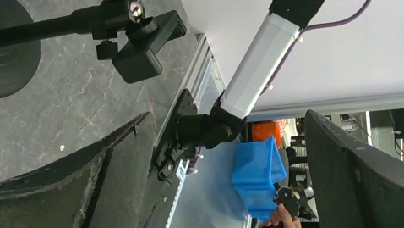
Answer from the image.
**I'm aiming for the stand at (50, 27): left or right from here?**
left

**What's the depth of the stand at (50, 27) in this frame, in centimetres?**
approximately 28.1 cm

